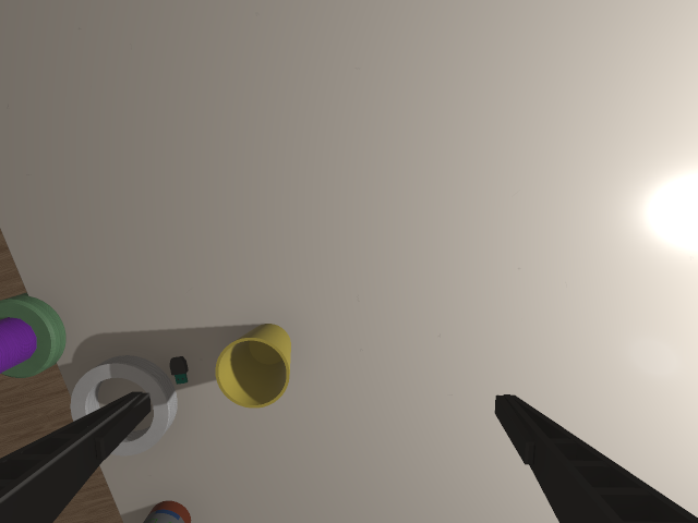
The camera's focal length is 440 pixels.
### What's the camera's distance to the cup at pixel column 255, row 366?
Approximately 0.481 metres.

### Distance of the spot at column 231, row 3 relative to the cup at pixel column 255, row 366?
They're about 0.375 metres apart.

### What's the distance between the USB stick at pixel column 179, row 369 and the spot at column 630, row 269?
I'd say 0.504 metres.

### How much is the distance from the spot at column 94, row 241 to the spot at column 515, row 315?
I'd say 0.467 metres.

### Please verify whether the lens is less than 0.82 metres from the USB stick at pixel column 179, row 369. True or false?
True.

### What depth would a depth sensor at the camera report for the spot at column 94, row 241?
Roughly 0.479 metres.

